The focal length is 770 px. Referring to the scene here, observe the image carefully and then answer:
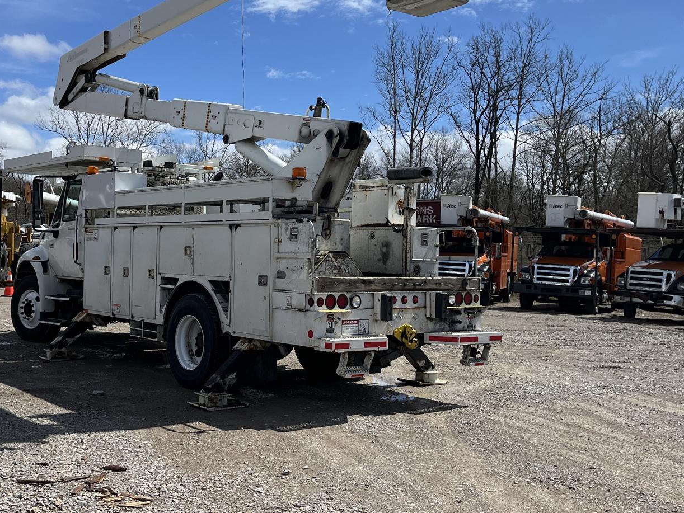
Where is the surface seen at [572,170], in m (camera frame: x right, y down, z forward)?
(12.37, -4.65, 42.36)

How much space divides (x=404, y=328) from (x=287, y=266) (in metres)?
1.52

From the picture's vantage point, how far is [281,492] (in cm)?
550

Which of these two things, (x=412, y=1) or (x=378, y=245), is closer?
(x=412, y=1)

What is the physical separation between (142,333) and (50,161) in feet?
13.8

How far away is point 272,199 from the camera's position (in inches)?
308

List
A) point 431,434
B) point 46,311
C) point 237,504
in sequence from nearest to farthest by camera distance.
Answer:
point 237,504, point 431,434, point 46,311

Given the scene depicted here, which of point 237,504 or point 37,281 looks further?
point 37,281

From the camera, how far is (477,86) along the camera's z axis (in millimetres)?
40516

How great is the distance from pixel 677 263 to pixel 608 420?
51.3 feet

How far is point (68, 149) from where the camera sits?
38.8 ft

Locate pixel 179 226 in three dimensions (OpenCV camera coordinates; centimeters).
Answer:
(-193, -35, 901)

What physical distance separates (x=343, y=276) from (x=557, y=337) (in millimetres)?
9456

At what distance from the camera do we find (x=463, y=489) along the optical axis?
5767mm

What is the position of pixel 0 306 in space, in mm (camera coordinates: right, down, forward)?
(-8374, 1229, 18238)

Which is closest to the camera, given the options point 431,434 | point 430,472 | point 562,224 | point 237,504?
point 237,504

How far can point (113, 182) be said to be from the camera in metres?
10.3

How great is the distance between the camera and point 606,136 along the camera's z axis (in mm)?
42523

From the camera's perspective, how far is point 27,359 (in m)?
10.7

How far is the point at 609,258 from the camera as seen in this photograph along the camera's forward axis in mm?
24714

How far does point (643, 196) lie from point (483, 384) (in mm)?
14725

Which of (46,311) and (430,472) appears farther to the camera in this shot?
(46,311)

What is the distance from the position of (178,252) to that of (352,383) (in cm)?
283
